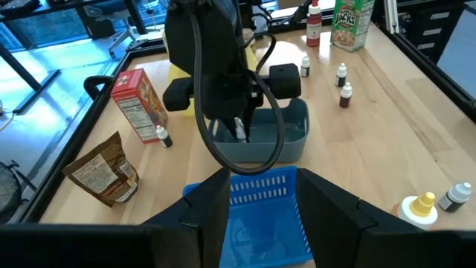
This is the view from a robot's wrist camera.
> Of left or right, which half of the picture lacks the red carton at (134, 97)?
Right
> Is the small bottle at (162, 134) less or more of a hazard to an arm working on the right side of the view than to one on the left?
Less
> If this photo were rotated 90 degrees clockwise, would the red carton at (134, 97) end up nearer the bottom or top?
Top
